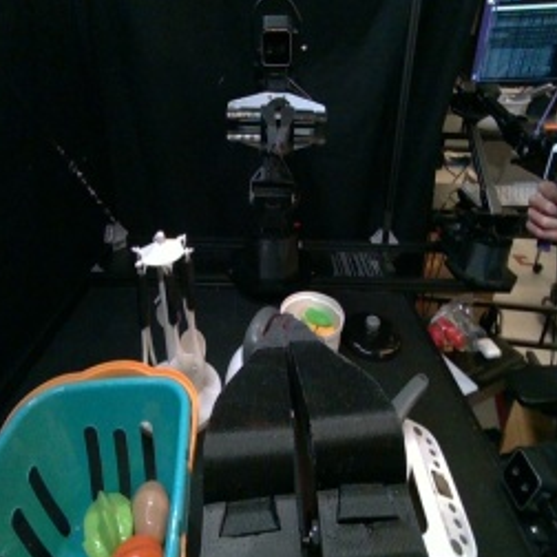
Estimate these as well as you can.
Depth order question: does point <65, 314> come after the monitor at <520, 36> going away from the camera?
no

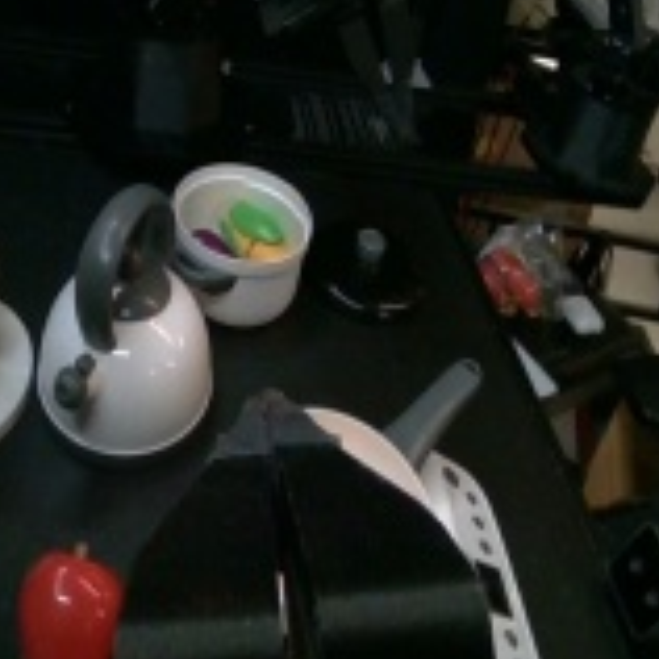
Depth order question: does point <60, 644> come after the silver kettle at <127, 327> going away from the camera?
no

